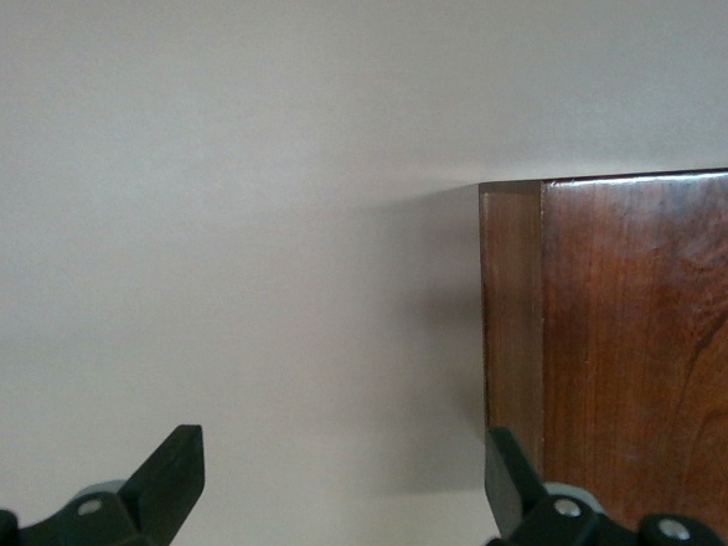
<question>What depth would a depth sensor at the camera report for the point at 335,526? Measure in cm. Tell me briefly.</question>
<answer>In this image, the depth of the point at 335,526 is roughly 65.7cm.</answer>
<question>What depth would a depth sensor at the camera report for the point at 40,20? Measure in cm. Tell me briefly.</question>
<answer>In this image, the depth of the point at 40,20 is roughly 55.5cm.</answer>
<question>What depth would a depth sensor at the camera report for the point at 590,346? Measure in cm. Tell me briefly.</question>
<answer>In this image, the depth of the point at 590,346 is roughly 39.2cm.</answer>
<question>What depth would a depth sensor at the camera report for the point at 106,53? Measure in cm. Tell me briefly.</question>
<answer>In this image, the depth of the point at 106,53 is roughly 56.0cm.</answer>
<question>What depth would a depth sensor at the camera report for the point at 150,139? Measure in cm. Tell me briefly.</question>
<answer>In this image, the depth of the point at 150,139 is roughly 57.6cm.</answer>
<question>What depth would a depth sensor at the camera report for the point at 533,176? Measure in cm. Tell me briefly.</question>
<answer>In this image, the depth of the point at 533,176 is roughly 57.8cm.</answer>
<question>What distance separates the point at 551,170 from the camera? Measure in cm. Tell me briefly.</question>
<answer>From where the picture was taken, the point at 551,170 is about 57.7cm away.</answer>
